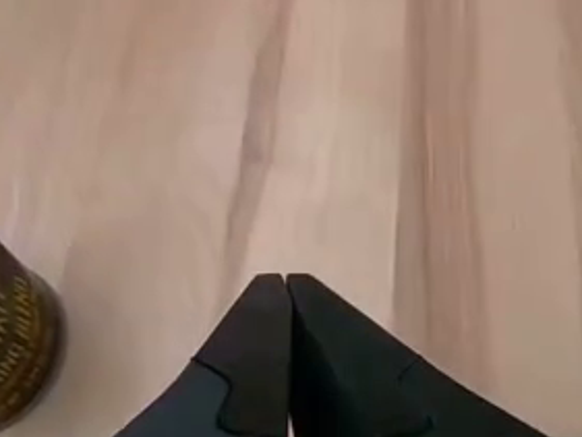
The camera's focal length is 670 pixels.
Question: Where along the depth axis is the spot at column 123, row 259, counting from the camera?
A) 13.9 in B) 25.7 in C) 4.1 in D) 7.5 in
Answer: D)

Question: I need to know: is the spot at column 110, row 92 nearer the camera than the spot at column 206, row 411 is?
A) Yes B) No
Answer: B)

Question: The spot at column 206, row 411 and the spot at column 21, row 79: distance?
A) 4.9 in B) 12.0 in C) 7.7 in
Answer: C)

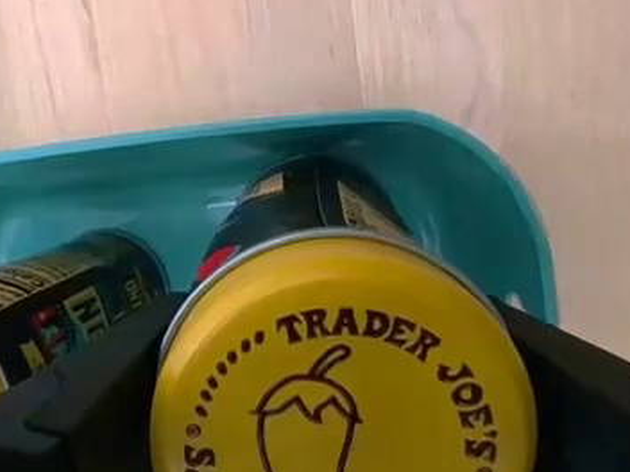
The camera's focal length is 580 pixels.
Question: Where along the depth axis is the yellow-topped jar @ column 337, row 387, counting from the camera?
A) 2.7 in B) 5.7 in
Answer: A)

Question: I need to know: is the spot at column 283, row 351 nearer the camera than the spot at column 469, row 93 is?
A) Yes B) No
Answer: A)

Question: The yellow-topped jar @ column 337, row 387 and the spot at column 335, row 295: distance?
Answer: 0.4 in.

